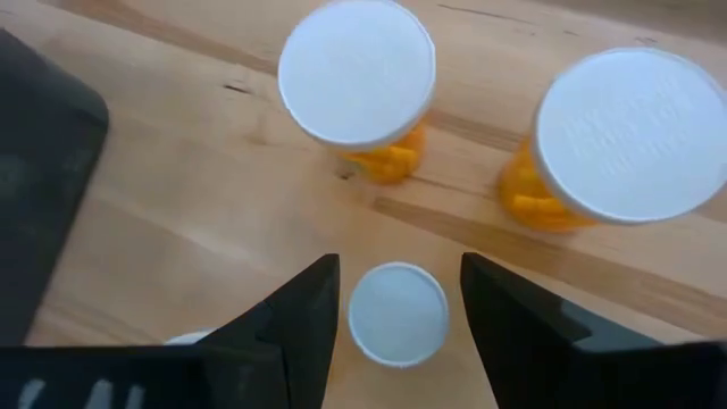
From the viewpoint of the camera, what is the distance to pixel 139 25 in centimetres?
19.3

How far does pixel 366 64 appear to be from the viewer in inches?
3.97

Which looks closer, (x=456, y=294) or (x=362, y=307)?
(x=362, y=307)

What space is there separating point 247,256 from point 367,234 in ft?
0.181

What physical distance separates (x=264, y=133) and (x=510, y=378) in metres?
0.143

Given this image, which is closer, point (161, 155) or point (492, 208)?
point (492, 208)

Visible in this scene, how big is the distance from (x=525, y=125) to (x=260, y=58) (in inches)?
5.03

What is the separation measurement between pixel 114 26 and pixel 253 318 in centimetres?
21.0

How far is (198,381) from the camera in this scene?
0.036 metres

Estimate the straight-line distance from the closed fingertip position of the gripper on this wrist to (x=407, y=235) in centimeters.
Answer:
4.7

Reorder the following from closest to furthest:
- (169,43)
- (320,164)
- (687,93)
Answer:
(687,93)
(320,164)
(169,43)

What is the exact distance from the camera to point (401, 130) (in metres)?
0.099

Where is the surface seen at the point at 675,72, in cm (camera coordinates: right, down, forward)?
(7.3, -3.2, 8.8)

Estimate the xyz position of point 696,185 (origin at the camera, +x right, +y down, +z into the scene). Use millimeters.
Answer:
(74, -4, 83)

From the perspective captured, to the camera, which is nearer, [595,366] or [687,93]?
[595,366]

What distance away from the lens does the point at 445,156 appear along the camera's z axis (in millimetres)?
158

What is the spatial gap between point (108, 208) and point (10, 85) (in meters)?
0.062

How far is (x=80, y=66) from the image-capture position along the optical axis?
0.195 metres

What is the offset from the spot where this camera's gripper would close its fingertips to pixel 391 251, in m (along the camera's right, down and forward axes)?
(-0.003, 0.002, 0.046)

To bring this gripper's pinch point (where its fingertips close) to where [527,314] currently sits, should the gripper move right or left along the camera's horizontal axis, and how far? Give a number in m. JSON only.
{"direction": "right", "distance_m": 0.019}

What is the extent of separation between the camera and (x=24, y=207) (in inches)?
6.06

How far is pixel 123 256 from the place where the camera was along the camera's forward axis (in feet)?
0.567

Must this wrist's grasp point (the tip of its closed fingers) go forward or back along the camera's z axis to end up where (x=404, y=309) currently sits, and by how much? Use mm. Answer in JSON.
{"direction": "back", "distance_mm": 18}

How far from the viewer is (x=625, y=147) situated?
8.7 centimetres

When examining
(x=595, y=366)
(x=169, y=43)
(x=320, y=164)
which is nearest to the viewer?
(x=595, y=366)

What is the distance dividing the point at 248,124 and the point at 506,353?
14.8 centimetres

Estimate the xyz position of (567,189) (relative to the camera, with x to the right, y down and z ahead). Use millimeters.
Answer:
(46, -4, 87)
